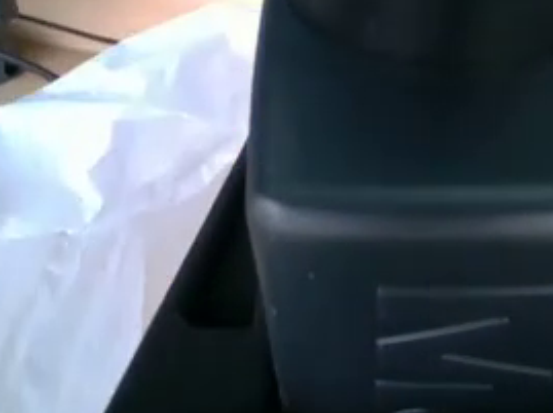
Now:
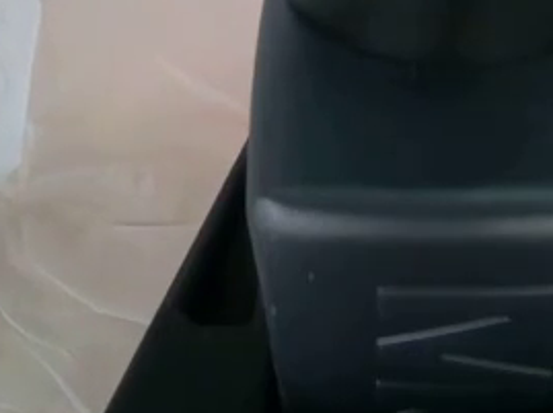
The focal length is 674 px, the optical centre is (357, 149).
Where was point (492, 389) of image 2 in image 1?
on the gripper
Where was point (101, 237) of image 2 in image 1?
out of view
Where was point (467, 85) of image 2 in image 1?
on the gripper
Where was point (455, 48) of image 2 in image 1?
on the gripper
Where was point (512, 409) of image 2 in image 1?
on the gripper
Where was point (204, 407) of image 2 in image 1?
on the gripper
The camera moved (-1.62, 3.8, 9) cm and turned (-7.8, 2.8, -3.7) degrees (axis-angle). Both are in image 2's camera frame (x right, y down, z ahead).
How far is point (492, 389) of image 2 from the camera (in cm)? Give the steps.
Match in image 1: it moves with the camera, so can't triangulate
Depth ≈ 6.6 cm
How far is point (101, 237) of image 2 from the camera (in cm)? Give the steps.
Match in image 1: out of view, so can't triangulate
Depth ≈ 15.1 cm
